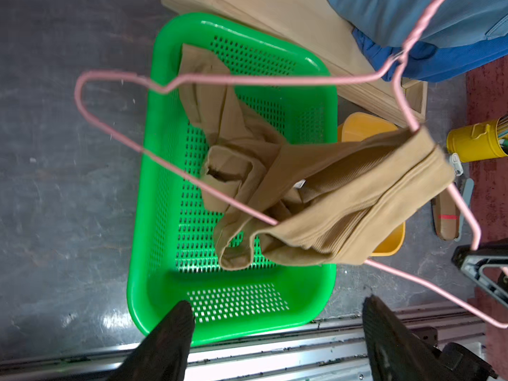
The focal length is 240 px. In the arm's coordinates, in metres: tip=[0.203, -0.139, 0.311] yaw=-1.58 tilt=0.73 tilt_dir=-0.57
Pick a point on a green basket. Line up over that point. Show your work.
Green basket: at (270, 296)
Where the gripper would land: (194, 235)
Offset right in the picture ≈ 0.105 m
Offset up in the picture ≈ -0.085 m
Picture right, in the arm's axes = (cos(yaw), sin(yaw)) = (cos(-1.58), sin(-1.58)) = (-0.009, -1.000)
Picture up, in the arm's axes = (-sin(yaw), cos(yaw)) = (1.000, -0.009)
Move = offset right * picture right + offset up * picture up = 0.105 * (-0.009, -1.000) + (-0.085) * (1.000, -0.009) = (-0.086, -0.104) m
Target = tip + move = (0.203, -0.139) + (-0.086, -0.104) = (0.117, -0.243) m
Length of the move = sqrt((-0.086)^2 + (-0.104)^2) = 0.135 m
Lined up already (within 0.02 m)? 0.135 >= 0.02, so no
